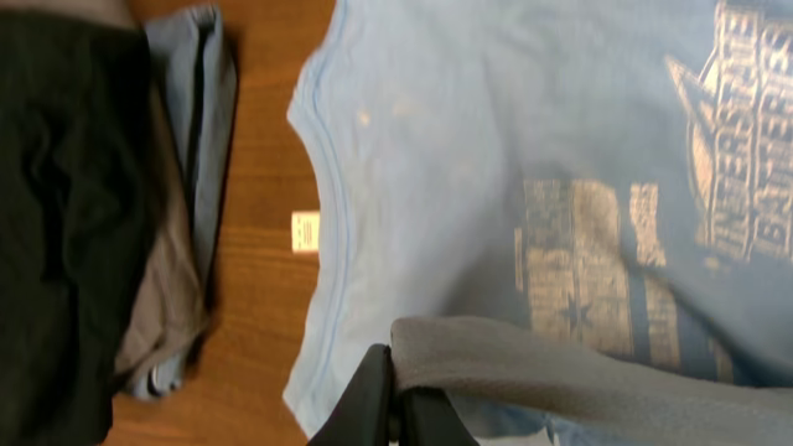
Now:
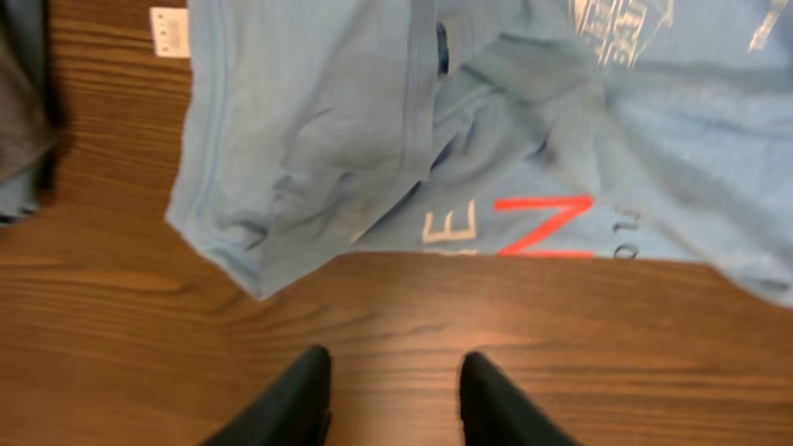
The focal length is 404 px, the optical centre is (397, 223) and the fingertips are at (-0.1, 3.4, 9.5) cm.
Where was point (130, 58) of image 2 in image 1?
[273, 254]
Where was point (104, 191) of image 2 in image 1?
[236, 369]
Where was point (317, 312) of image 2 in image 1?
out of view
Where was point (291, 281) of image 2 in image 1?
out of view
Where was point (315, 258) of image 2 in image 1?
out of view
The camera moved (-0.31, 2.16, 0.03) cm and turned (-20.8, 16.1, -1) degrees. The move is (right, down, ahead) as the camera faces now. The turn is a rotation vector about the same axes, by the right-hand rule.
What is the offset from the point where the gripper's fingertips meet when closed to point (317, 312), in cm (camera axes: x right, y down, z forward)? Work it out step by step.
In image 1: out of view, so can't triangulate
Estimated depth ~ 27.7 cm
Right of the camera = (x - centre x) * depth / focal length = (317 - 397) * 27.7 / 404 = -5.5 cm
Down from the camera = (y - centre y) * depth / focal length = (312 - 223) * 27.7 / 404 = 6.1 cm
Offset = (right, down, depth) - fingertips = (-5.5, 6.1, 27.7) - (-0.1, 3.4, 9.5) = (-5.4, 2.7, 18.2) cm
Between the fingers? no
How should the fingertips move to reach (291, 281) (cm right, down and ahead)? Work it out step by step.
In image 1: out of view, so can't triangulate
Estimated depth ~ 25.1 cm
Right of the camera = (x - centre x) * depth / focal length = (291 - 397) * 25.1 / 404 = -6.6 cm
Down from the camera = (y - centre y) * depth / focal length = (281 - 223) * 25.1 / 404 = 3.6 cm
Offset = (right, down, depth) - fingertips = (-6.6, 3.6, 25.1) - (-0.1, 3.4, 9.5) = (-6.5, 0.2, 15.6) cm
Between the fingers? no
